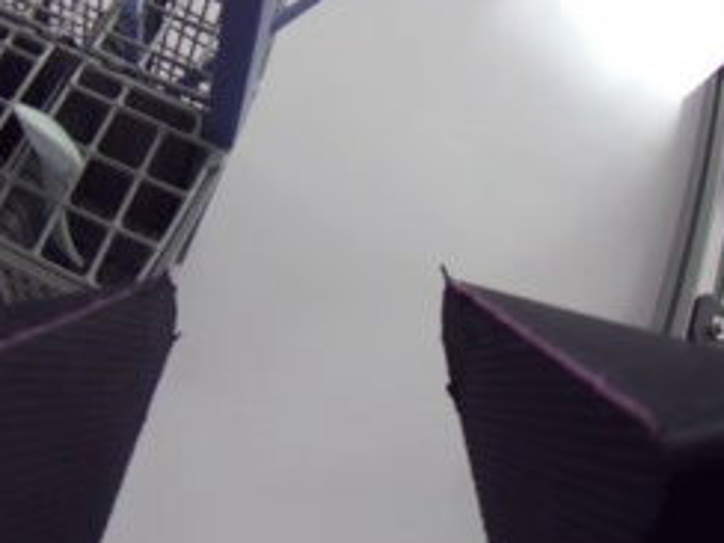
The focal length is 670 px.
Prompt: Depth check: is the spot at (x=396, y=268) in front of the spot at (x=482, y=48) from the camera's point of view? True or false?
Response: true

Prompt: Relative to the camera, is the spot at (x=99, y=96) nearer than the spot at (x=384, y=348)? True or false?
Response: true

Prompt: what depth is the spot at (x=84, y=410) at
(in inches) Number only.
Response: 3.4

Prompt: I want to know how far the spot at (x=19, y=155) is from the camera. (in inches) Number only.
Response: 7.5

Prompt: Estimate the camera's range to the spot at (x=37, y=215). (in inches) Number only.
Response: 7.3

